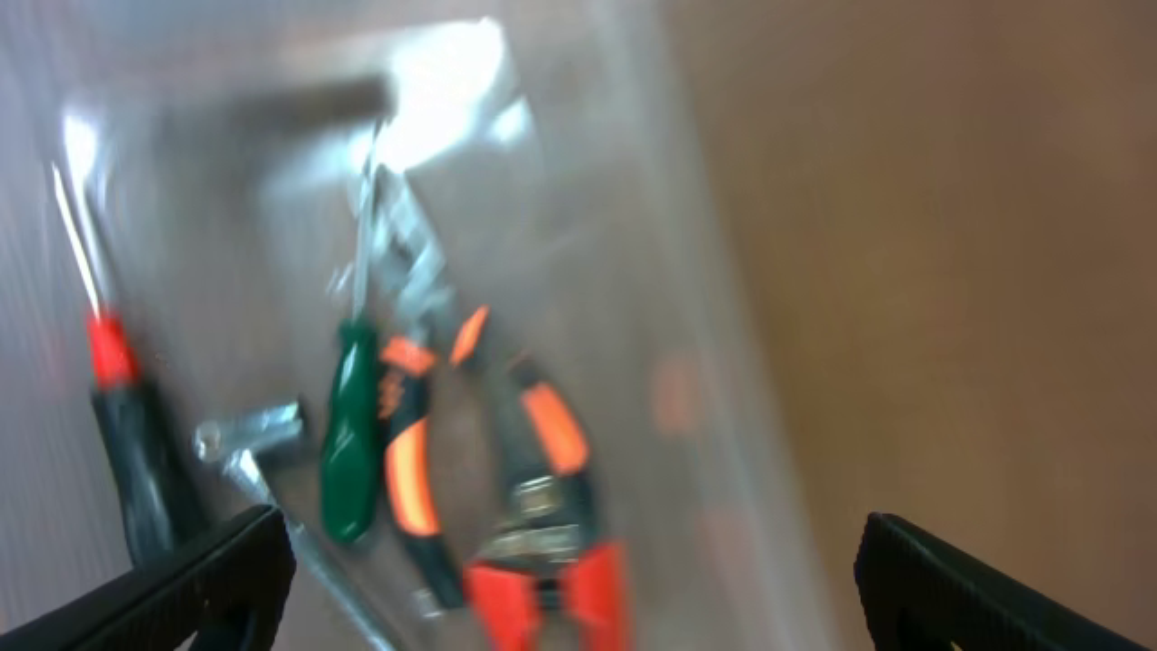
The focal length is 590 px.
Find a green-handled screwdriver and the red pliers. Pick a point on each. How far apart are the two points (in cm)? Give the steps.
Green-handled screwdriver: pixel (351, 451), depth ≈ 17.4 cm
Red pliers: pixel (545, 568), depth ≈ 17.9 cm
Offset across the image ≈ 6.8 cm
Depth offset = 17.9 - 17.4 = 0.5 cm
Distance = √(offset across the image² + depth offset²) = √(6.8² + 0.5²) = 6.8 cm
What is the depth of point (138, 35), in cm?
19.0
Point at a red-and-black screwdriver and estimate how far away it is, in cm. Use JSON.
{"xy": [163, 512], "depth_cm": 17.1}
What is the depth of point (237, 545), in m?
0.080
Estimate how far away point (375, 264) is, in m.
0.197
